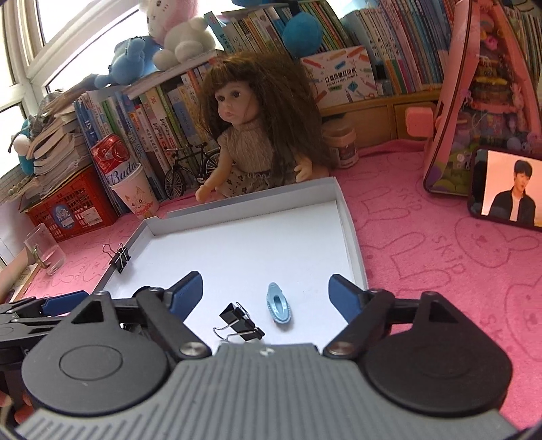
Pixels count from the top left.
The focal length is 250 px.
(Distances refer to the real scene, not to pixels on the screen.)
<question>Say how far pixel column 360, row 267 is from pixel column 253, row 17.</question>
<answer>0.465 metres</answer>
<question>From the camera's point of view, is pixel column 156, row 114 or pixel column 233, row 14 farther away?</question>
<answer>pixel column 156, row 114</answer>
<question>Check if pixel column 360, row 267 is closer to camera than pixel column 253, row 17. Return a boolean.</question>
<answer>true</answer>
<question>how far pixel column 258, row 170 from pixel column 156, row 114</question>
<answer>0.260 metres</answer>
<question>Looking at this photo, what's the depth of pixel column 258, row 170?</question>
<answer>0.385 metres</answer>
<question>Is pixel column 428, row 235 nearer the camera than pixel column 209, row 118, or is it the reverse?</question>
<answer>pixel column 428, row 235</answer>
